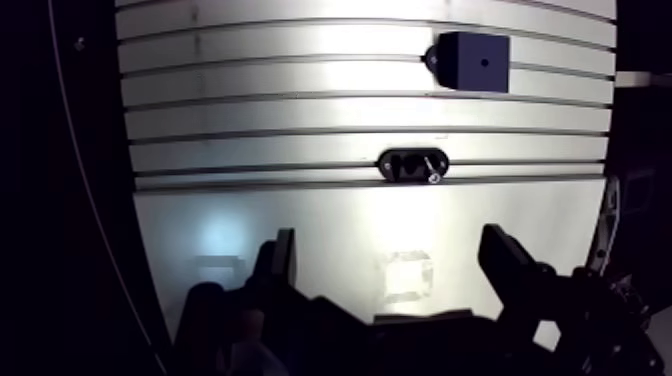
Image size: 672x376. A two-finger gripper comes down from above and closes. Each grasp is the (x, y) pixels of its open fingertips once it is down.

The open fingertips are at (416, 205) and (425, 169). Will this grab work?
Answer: No

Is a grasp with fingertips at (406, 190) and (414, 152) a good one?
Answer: Yes

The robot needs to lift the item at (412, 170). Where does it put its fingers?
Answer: [[429, 195], [430, 150]]

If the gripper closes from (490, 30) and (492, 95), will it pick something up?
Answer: Yes

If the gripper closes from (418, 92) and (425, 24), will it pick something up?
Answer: No

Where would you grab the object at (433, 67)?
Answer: [[467, 94], [468, 27]]

